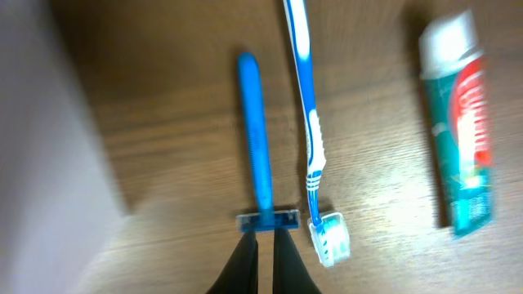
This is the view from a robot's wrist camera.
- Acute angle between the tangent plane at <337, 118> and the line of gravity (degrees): 90
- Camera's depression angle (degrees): 71
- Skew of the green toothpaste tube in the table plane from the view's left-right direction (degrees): 70
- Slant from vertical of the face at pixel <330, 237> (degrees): 81
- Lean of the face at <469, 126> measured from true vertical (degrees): 85
